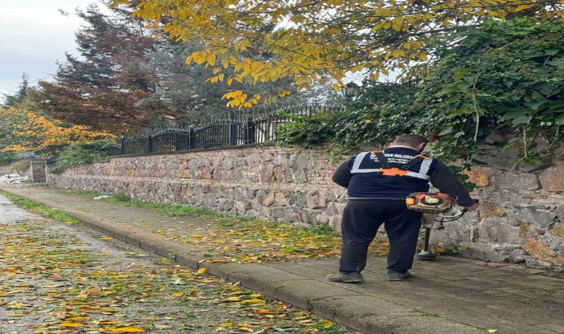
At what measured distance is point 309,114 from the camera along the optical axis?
12133 mm

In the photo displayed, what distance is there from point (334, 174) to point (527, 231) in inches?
92.2

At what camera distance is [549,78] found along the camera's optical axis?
22.4ft

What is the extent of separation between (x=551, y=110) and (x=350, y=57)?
3938mm

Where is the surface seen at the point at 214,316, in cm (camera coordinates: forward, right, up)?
(531, -55, -123)

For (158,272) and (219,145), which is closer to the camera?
(158,272)

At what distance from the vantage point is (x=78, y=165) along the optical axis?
98.6 feet

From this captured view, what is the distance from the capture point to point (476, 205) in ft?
21.0

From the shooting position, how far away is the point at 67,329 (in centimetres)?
477

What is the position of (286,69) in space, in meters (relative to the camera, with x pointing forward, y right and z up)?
(9.34, 0.06, 1.42)

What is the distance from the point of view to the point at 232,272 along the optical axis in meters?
7.02

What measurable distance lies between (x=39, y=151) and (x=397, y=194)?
4206cm

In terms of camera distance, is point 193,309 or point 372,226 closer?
point 193,309

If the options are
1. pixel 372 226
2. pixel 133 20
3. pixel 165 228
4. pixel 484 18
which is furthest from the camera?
pixel 133 20

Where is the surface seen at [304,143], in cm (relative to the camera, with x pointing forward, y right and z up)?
(1157, 41, 42)

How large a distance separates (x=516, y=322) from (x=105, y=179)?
75.2 feet

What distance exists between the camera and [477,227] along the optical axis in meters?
7.98

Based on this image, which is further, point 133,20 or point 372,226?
point 133,20

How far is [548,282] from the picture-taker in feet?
21.2

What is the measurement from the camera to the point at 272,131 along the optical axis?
43.4 feet

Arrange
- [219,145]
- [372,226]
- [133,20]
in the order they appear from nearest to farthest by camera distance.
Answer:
[372,226] → [219,145] → [133,20]

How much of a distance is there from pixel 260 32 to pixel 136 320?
22.1 ft

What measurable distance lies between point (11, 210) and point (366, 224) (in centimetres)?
1473
